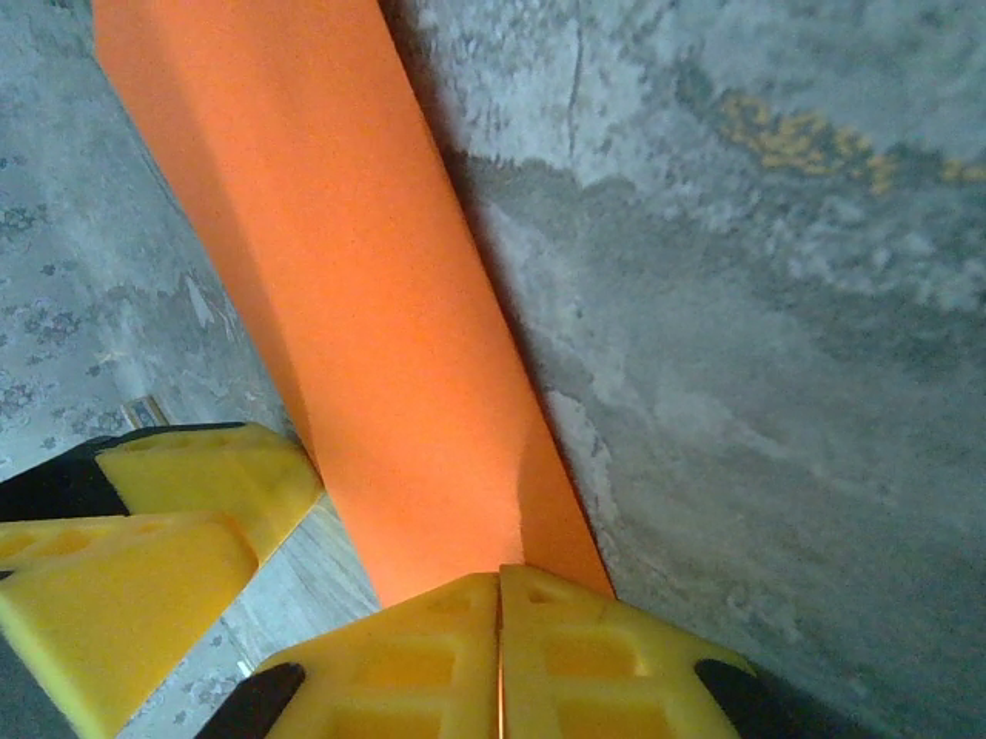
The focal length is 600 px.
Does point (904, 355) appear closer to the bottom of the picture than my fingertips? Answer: No.
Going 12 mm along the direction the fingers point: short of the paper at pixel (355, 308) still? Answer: Yes.
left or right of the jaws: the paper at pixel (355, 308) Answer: left
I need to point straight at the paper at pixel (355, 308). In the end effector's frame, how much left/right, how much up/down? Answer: 24 mm to the left and 38 mm up.
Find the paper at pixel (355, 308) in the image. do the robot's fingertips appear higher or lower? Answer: Lower.
